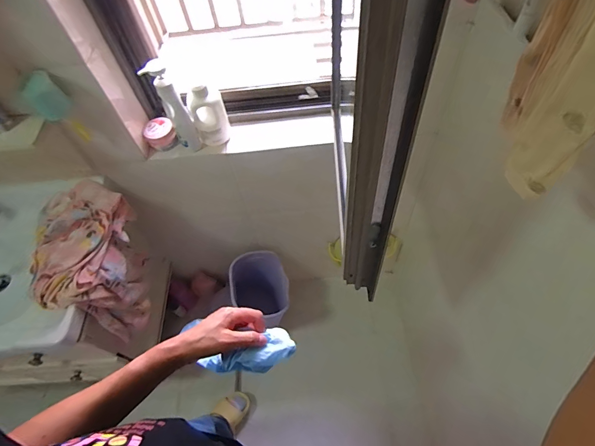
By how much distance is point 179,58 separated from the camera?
4.460 ft

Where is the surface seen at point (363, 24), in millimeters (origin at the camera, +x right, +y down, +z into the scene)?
(54, -161, 285)

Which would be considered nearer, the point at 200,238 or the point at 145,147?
the point at 145,147

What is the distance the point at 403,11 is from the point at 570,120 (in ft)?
0.578

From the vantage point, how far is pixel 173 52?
1.401 metres

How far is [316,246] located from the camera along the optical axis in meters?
1.870

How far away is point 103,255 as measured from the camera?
94.1cm

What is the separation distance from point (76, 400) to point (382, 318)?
1461mm

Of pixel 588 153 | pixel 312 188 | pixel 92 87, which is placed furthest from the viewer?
pixel 312 188

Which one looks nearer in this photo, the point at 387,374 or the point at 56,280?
the point at 56,280

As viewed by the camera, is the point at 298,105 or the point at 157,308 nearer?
the point at 298,105

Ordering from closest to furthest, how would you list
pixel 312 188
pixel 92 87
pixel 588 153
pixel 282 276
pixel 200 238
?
1. pixel 588 153
2. pixel 92 87
3. pixel 282 276
4. pixel 200 238
5. pixel 312 188

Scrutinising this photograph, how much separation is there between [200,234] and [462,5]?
1.259 m

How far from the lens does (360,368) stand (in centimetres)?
172.0

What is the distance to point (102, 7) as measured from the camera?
2.762 feet

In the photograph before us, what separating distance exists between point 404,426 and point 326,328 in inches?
21.90

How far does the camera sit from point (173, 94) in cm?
85.6

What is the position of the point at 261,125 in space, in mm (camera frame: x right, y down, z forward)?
(-106, -290, 1045)

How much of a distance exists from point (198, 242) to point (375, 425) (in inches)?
45.17

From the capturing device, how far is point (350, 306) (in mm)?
1795

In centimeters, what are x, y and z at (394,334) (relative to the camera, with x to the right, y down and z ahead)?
(45.7, 52.5, 165.5)

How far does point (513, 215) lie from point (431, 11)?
0.501 m

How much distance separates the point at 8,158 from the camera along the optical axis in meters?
0.896
